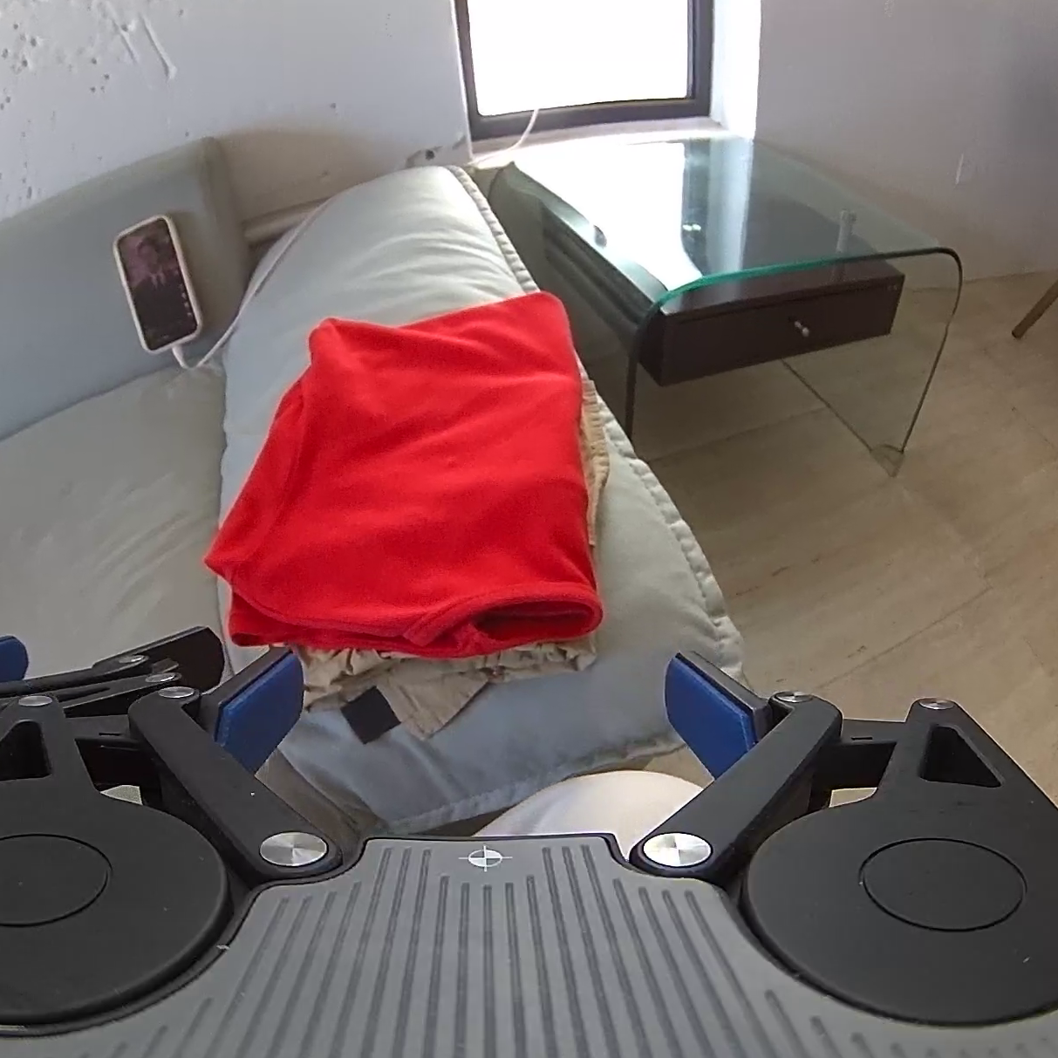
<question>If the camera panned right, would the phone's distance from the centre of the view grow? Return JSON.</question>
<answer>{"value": "yes"}</answer>
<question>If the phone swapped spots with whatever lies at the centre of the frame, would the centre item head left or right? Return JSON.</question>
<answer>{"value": "left"}</answer>
